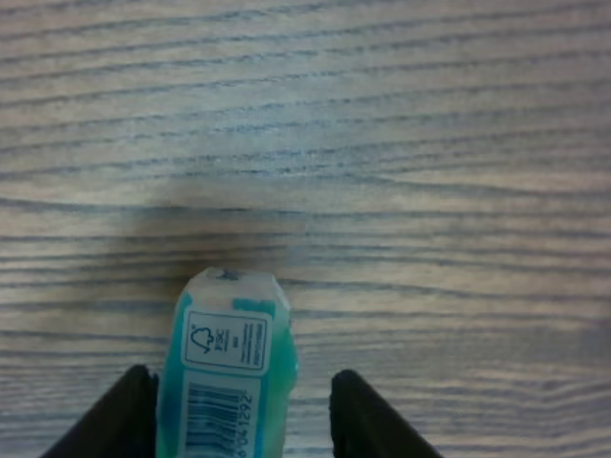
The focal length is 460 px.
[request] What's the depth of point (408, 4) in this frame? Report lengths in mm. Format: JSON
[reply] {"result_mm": 156}
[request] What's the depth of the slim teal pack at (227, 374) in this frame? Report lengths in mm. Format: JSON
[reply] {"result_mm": 84}
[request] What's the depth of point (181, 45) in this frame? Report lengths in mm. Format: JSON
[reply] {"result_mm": 142}
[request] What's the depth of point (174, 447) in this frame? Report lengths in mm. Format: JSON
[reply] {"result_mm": 83}
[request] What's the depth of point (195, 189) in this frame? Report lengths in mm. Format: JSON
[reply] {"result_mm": 143}
